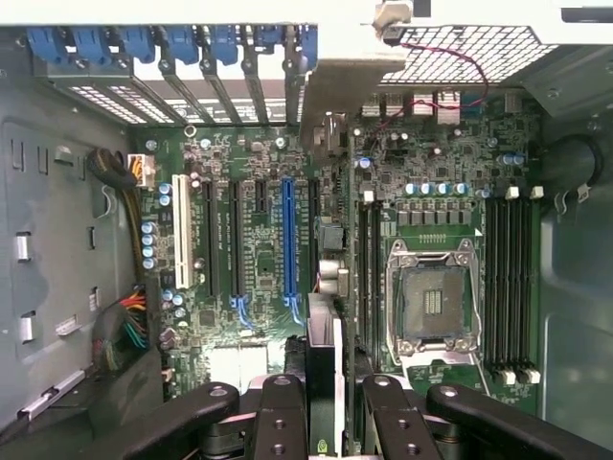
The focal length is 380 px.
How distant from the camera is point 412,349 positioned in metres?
0.303

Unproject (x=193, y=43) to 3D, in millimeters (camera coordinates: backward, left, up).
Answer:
(-174, 52, 89)

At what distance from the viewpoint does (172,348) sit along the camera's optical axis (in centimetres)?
30.0

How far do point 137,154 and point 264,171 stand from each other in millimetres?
100

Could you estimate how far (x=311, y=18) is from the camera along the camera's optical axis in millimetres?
146

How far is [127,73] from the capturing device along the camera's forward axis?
0.185 m

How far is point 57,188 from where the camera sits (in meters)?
0.203

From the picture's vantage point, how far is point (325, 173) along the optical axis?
0.298m

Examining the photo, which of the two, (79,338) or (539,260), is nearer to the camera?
(79,338)

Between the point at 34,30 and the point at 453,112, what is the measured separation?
25.0 cm

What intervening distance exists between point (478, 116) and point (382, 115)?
7.9 cm

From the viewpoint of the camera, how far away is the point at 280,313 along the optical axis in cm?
30.2

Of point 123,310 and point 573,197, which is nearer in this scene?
point 123,310

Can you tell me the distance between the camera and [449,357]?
30.0 cm

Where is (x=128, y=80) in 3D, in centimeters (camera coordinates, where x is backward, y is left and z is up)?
(-19.0, 9.0, 7.8)

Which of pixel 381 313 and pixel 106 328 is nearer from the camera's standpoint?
pixel 106 328

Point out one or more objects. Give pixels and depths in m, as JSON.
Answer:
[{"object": "thin dark gpu card", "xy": [323, 375], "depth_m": 0.115}, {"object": "green motherboard", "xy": [260, 249], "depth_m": 0.299}]

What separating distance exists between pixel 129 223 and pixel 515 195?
29.8 centimetres
